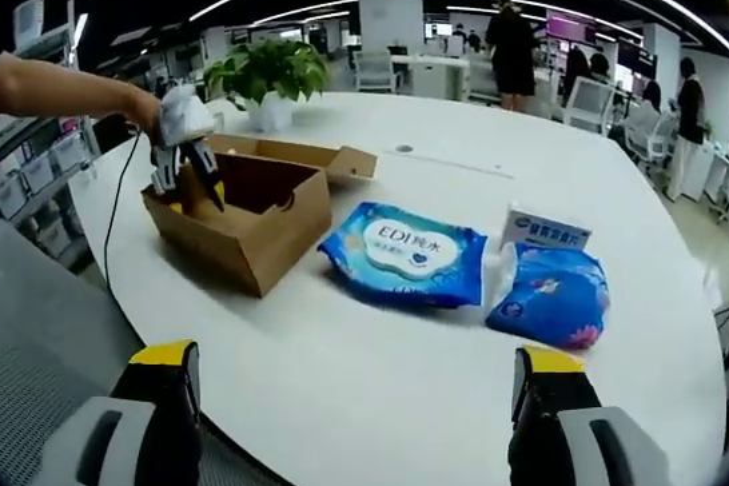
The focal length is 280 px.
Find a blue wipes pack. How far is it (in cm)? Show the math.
Location: (397, 257)
Edges: (323, 241), (481, 273)
Span in pixels = √((481 − 323)² + (273 − 241)²) = 161 px
Physical span ≈ 17.5 cm
Depth = focal length × physical span / span in pixels = 280 × 17.5 / 161 = 30.4 cm
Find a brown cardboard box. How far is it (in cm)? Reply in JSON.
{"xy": [275, 216], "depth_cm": 29.6}
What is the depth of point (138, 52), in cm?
389.6
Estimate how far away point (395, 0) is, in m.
4.41
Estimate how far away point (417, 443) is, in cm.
16.5
